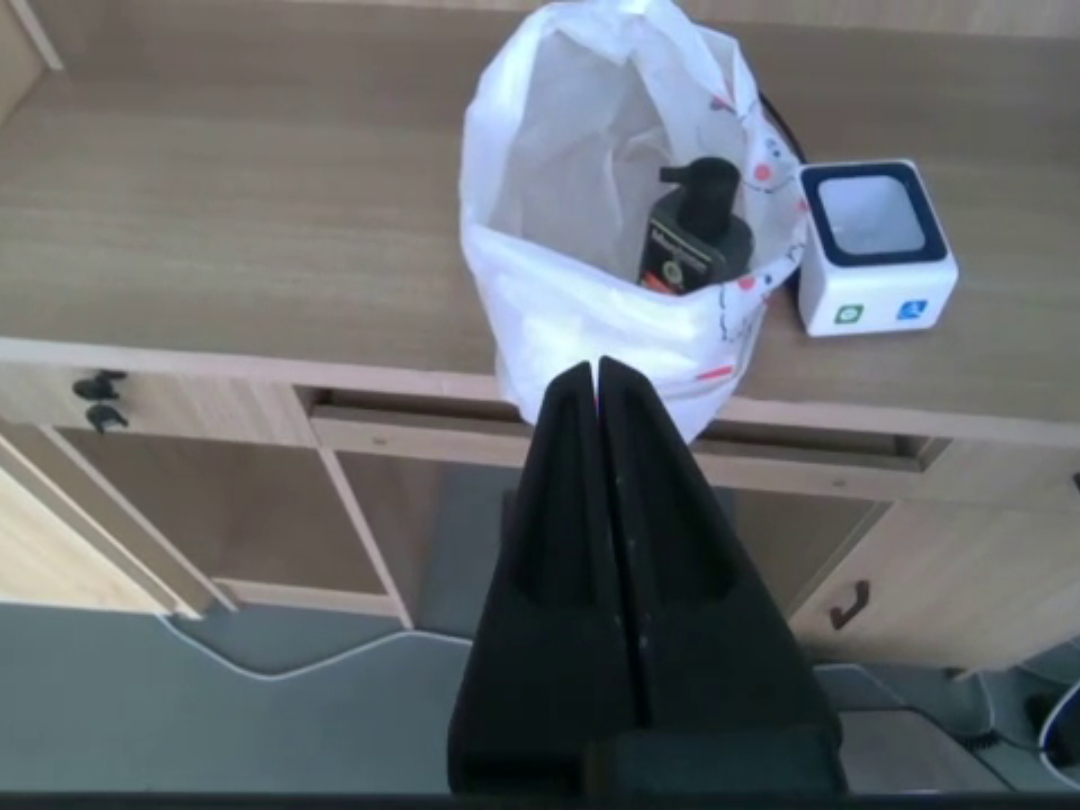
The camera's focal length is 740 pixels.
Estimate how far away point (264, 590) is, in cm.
109.1
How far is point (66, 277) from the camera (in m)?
0.56
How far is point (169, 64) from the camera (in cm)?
72.4
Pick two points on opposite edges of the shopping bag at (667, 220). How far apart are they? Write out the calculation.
True span ≈ 22.9 cm
Endpoints: (460, 220), (806, 220)
Apparent span = 806 − 460 = 346 px
